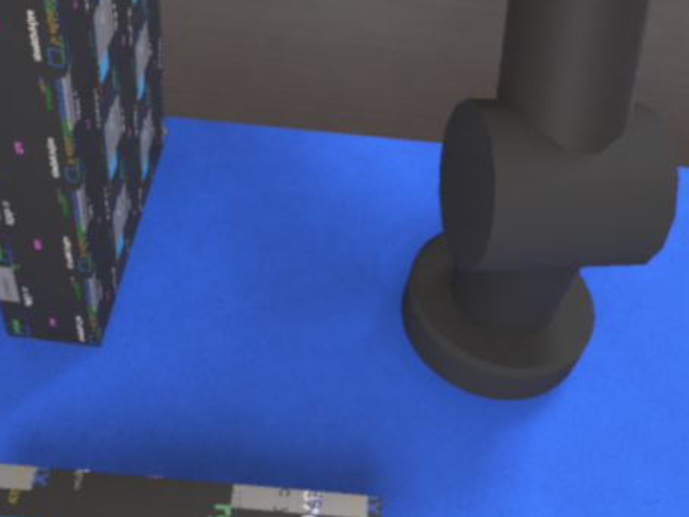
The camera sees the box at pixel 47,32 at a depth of 35.7 cm.
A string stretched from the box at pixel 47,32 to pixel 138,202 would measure 23.3 cm.
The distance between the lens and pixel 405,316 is 56.0 cm.
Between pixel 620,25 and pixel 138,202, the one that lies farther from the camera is pixel 138,202.
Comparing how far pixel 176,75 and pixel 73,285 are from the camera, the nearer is pixel 73,285.
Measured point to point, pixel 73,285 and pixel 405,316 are 20.3 cm apart.
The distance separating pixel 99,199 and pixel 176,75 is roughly 59.1 cm.
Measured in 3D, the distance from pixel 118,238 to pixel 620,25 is 31.6 cm.
